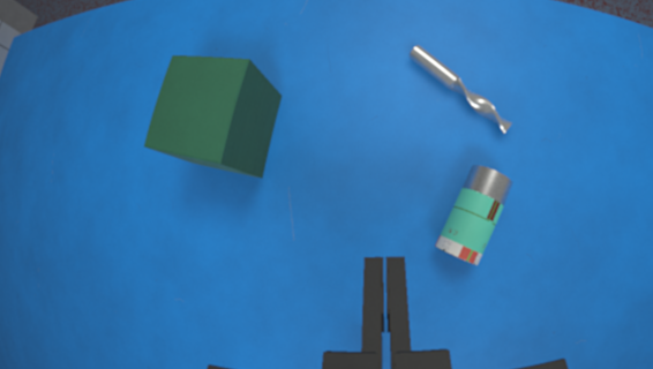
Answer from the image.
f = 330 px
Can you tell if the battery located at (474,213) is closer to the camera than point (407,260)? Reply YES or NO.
YES.
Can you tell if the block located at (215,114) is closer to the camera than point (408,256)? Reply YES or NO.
YES.
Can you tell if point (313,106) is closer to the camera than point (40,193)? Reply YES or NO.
YES.
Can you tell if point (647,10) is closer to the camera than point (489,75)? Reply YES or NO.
NO.
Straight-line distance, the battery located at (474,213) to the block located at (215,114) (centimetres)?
14.1
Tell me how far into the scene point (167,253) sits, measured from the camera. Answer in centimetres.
22.0
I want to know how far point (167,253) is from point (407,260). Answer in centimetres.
16.6
